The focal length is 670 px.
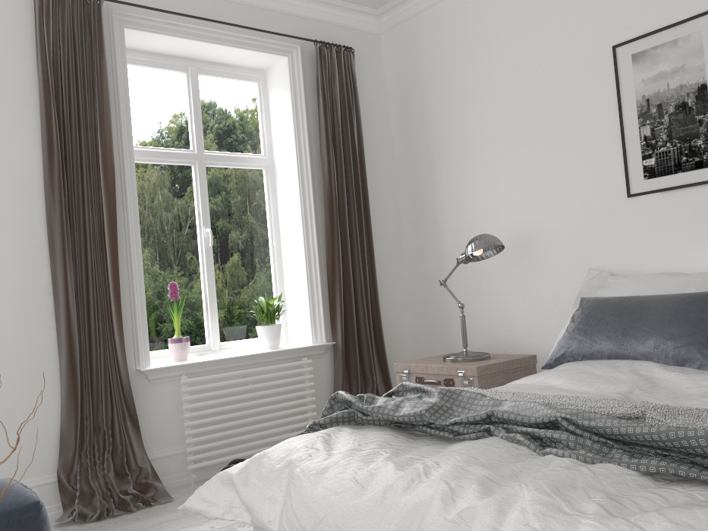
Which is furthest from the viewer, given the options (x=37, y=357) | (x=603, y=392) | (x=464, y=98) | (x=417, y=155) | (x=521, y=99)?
(x=417, y=155)

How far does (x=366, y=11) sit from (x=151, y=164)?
1926 mm

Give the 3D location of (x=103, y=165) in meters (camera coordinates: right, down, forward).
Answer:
(-1.33, -0.53, 3.57)

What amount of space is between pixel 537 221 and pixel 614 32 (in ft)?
3.59

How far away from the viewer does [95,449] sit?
3.42 meters

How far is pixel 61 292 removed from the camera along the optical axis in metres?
3.39

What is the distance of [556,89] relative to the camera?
153 inches

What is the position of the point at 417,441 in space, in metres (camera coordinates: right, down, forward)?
(0.20, 0.56, 2.15)

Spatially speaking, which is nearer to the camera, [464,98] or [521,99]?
[521,99]

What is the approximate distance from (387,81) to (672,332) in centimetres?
296

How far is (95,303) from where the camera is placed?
11.5 ft

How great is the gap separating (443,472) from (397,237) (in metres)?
3.36

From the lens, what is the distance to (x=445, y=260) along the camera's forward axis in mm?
4622

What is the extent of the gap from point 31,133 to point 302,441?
90.9 inches

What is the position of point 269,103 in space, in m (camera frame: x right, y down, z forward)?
(-0.59, -1.14, 4.73)

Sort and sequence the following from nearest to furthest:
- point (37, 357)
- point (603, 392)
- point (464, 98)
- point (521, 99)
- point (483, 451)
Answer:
point (483, 451), point (603, 392), point (37, 357), point (521, 99), point (464, 98)

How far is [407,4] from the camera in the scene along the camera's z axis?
4.76 meters

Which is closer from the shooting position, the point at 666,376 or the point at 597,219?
the point at 666,376

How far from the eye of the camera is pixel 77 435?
11.0ft

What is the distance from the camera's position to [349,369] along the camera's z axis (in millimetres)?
4473

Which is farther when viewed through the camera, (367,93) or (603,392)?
(367,93)

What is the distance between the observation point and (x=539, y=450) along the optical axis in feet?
5.90

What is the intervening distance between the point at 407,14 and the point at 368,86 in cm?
56
